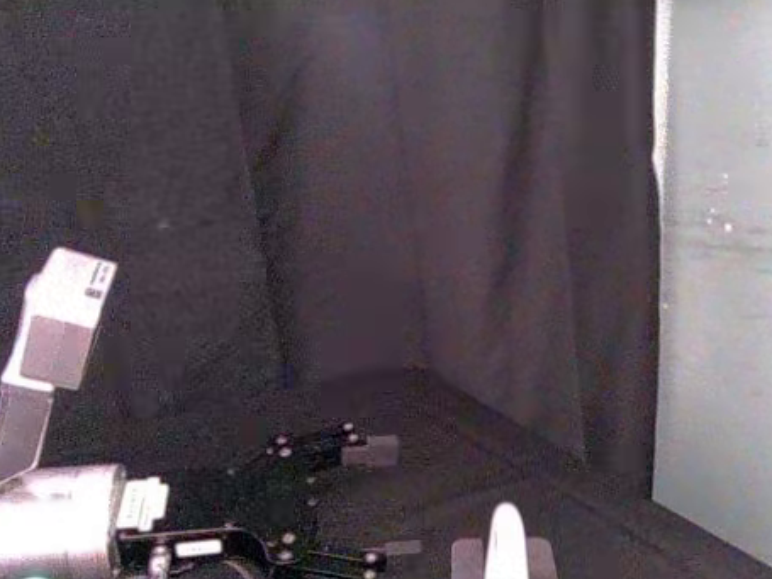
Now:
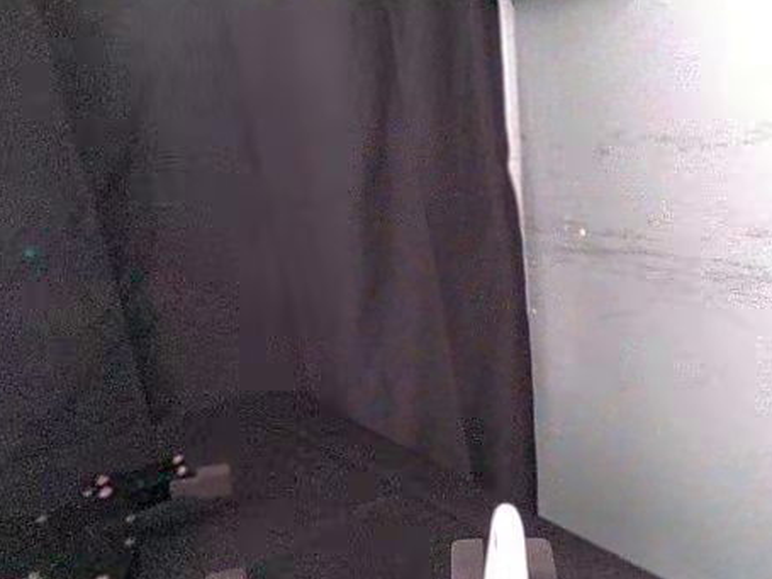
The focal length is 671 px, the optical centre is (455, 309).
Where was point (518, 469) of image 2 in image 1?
[635, 461]
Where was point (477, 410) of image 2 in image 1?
[598, 402]
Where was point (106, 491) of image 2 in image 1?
[285, 451]
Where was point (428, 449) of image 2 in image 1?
[544, 437]
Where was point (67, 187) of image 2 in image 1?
[226, 156]
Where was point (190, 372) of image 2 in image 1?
[323, 342]
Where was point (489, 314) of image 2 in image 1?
[619, 306]
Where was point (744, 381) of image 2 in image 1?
out of view
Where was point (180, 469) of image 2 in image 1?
[351, 436]
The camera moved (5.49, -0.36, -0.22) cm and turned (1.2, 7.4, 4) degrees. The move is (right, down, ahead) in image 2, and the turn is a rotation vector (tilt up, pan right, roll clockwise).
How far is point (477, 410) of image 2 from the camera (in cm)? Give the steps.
Match in image 1: (598, 402)
Lens distortion: small
With the camera's turn undone = (598, 402) rotated by (-1.2, -7.4, -4) degrees = (516, 407)
Parallax in x = 516 − 477 = 39 px
Pixels from centre = 516 − 455 = 61 px
Depth = (focal length × move right − pixels from centre × move ahead) ÷ parallax = (671 × 5.49 − 61 × (-0.22)) ÷ 39 = (3683.79 − (-13.42)) ÷ 39 = 3697.21 ÷ 39 = 94.8 cm
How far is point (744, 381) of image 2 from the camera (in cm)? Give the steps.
Match in image 1: out of view, so can't triangulate
Estimated depth ≈ 70.7 cm
